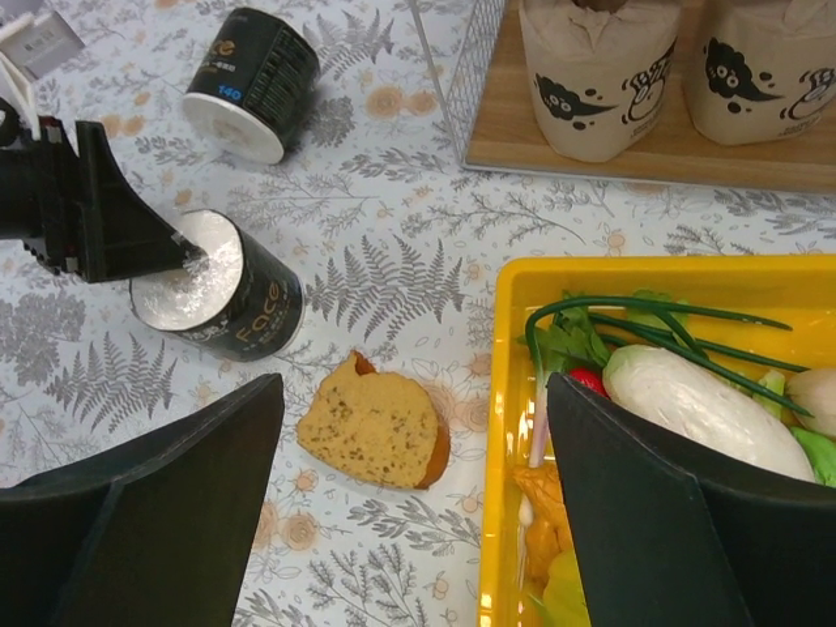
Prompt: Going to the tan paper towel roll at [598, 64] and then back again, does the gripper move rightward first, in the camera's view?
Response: yes

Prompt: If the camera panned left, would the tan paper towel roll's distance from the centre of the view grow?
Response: yes

